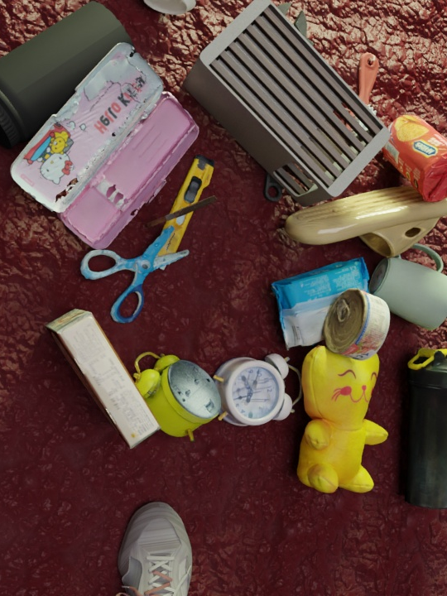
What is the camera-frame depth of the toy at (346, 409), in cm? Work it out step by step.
Opposite edges: (324, 346), (317, 491)
Actual span parallel to the image plane ≈ 19.3 cm
Apparent span = √((324 - 317)² + (491 - 346)²) = 145 px
Focal length ≈ 760 px
Distance = focal length × actual span / apparent span = 760 × 19.3 / 145 = 101.2 cm
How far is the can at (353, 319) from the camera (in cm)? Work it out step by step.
Opposite edges: (356, 288), (356, 359)
Actual span parallel to the image plane ≈ 8.9 cm
Apparent span = 359 - 288 = 71 px
Distance = focal length × actual span / apparent span = 760 × 8.9 / 71 = 95.3 cm
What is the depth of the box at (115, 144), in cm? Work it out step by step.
Opposite edges: (159, 77), (44, 207)
Actual span parallel to the image plane ≈ 19.9 cm
Apparent span = √((159 - 44)² + (207 - 77)²) = 174 px
Distance = focal length × actual span / apparent span = 760 × 19.9 / 174 = 86.9 cm
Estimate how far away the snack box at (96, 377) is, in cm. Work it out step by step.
Opposite edges: (64, 313), (146, 439)
Actual span parallel to the image plane ≈ 16.5 cm
Apparent span = √((146 - 64)² + (439 - 313)²) = 150 px
Distance = focal length × actual span / apparent span = 760 × 16.5 / 150 = 83.6 cm
